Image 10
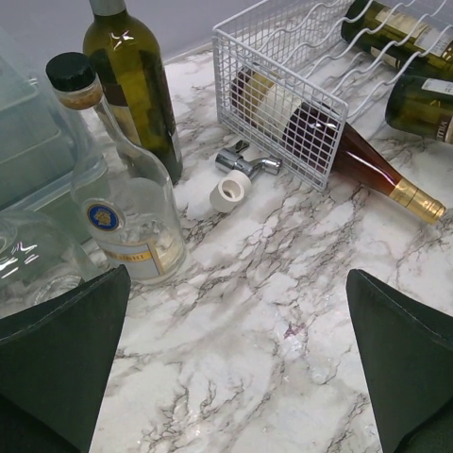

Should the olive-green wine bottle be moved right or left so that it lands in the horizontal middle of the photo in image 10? right
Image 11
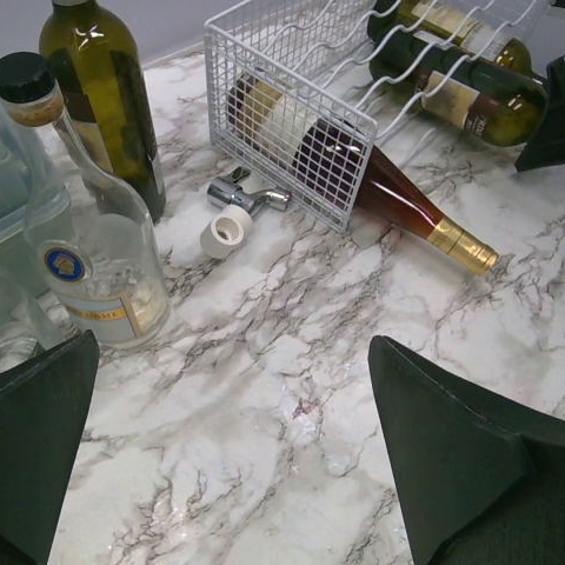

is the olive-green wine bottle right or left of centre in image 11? left
